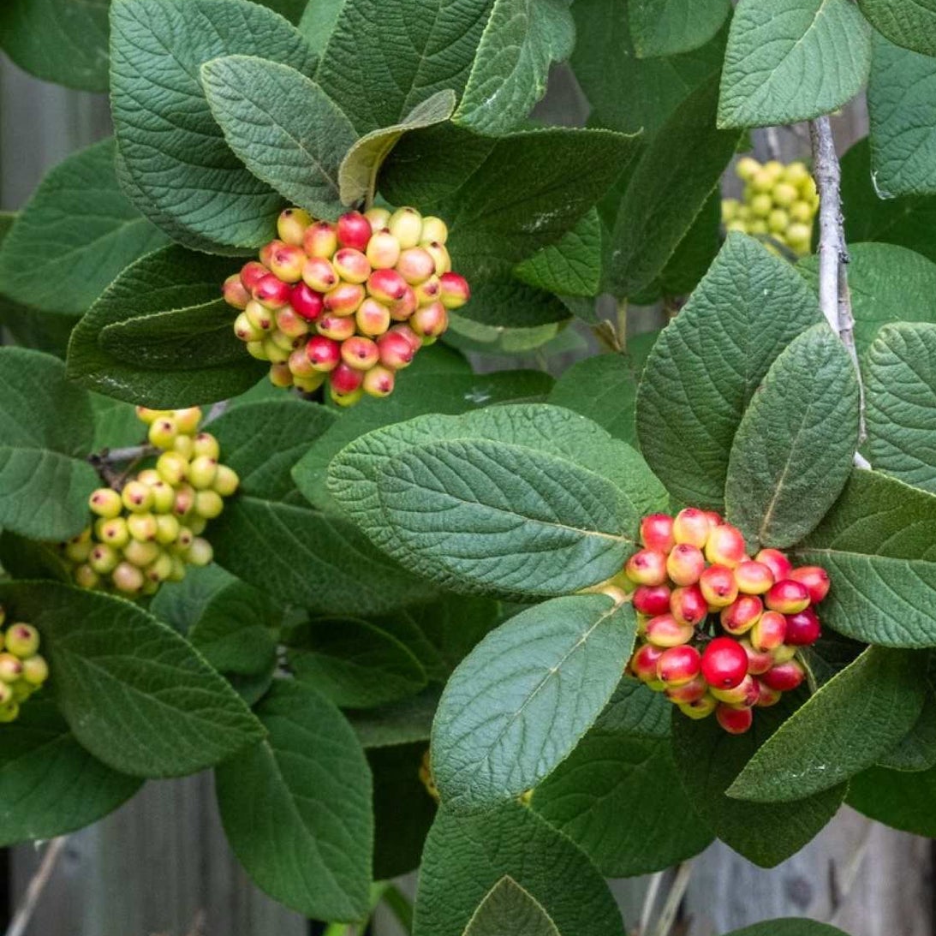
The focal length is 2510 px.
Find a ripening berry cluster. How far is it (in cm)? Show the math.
Pixel: (346, 299)
Edges: (236, 335), (449, 265)
Size in the image = sqrt((449 - 236)**2 + (335 - 265)**2) = 224 px
Physical size ~ 6.5 cm
Distance = focal length * physical size / size in the image = 2510 * 6.5 / 224 = 72.8 cm
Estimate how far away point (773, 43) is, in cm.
72.3
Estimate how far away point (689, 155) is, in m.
0.83
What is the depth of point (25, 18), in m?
1.08
